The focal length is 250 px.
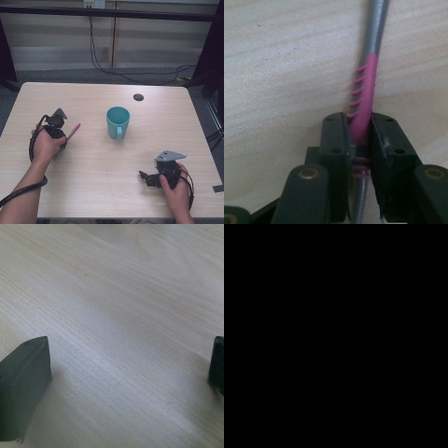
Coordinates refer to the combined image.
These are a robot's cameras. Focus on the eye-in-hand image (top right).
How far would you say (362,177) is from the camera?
9.4cm

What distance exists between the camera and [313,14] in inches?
4.31

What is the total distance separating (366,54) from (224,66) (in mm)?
61

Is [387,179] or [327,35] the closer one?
[387,179]

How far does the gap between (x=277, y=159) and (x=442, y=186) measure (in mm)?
70

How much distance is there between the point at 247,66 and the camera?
10.7 cm

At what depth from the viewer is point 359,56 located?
0.369ft

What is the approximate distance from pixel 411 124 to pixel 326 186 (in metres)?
0.07

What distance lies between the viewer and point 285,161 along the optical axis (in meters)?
0.11

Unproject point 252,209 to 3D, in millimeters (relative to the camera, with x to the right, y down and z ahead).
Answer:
(-37, 43, 109)

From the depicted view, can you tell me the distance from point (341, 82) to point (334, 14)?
3.0 centimetres

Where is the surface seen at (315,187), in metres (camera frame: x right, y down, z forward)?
(-0.005, 0.020, 0.064)

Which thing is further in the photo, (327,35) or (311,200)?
(327,35)

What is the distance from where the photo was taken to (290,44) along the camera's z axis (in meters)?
0.11

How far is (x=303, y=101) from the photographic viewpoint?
110mm

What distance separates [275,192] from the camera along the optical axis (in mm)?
110

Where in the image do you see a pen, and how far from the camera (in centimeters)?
(364, 89), 9.6 centimeters

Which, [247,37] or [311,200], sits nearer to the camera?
[311,200]
